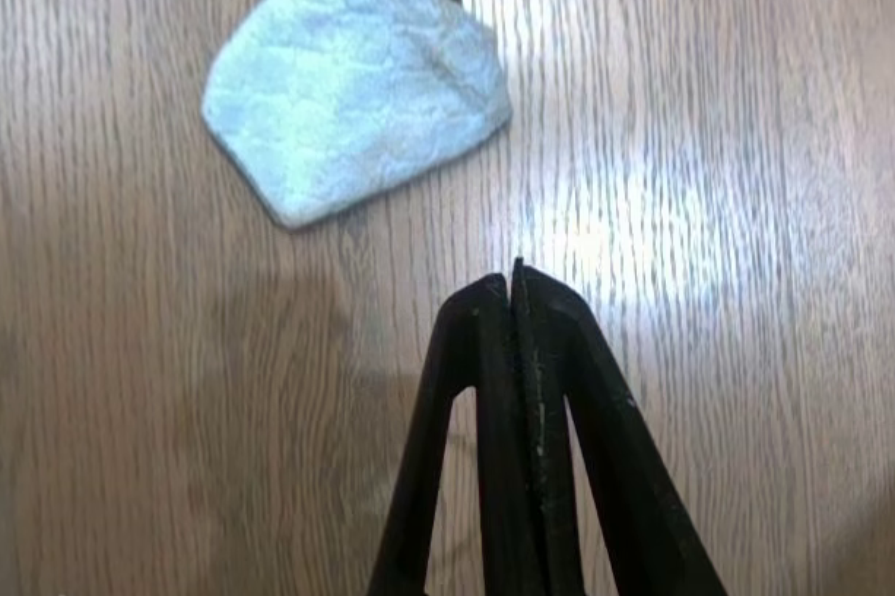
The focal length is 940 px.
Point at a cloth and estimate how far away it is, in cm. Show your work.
Pixel: (352, 91)
Endpoints: (205, 119), (460, 2)
Span in pixels = sqrt((460 - 205)^2 + (119 - 2)^2) = 281 px
Physical span ≈ 16.4 cm
Distance = focal length * physical span / span in pixels = 940 * 16.4 / 281 = 54.9 cm
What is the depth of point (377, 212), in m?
0.57
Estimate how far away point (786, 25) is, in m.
0.56
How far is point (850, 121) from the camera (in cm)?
55.9
